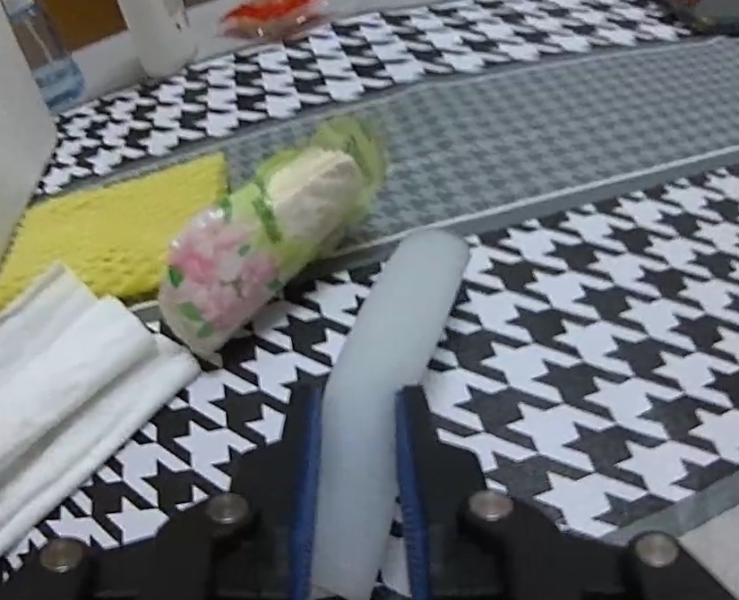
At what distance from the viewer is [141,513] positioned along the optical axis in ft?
0.480

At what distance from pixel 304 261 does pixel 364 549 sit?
96mm

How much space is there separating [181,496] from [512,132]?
0.202 meters

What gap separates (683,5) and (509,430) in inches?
12.97

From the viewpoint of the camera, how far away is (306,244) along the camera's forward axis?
17.4cm

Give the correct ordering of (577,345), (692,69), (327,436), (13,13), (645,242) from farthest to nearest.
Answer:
(13,13) → (692,69) → (645,242) → (577,345) → (327,436)

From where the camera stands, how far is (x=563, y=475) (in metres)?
0.136

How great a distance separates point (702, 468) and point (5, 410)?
22.1cm

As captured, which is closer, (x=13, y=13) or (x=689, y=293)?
(x=689, y=293)

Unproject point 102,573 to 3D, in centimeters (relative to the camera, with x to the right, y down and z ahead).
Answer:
(-3.9, 4.2, 6.8)

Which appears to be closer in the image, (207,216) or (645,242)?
(207,216)

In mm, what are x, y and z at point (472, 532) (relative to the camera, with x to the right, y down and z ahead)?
(16, 35, 77)

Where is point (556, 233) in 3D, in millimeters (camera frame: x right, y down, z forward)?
(69, -24, 193)

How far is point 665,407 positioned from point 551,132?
0.142 m

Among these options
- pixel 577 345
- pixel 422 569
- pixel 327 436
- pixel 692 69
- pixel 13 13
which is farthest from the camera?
pixel 13 13

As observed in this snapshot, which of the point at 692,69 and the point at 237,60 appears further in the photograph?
the point at 237,60

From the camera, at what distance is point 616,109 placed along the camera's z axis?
0.240 metres

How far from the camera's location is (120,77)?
1.225ft

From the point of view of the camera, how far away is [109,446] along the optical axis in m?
0.161

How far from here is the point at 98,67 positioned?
1.317 ft

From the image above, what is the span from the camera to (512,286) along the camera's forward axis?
18.1 centimetres

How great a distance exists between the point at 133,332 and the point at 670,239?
193 mm

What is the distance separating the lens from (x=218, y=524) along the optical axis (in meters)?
0.076
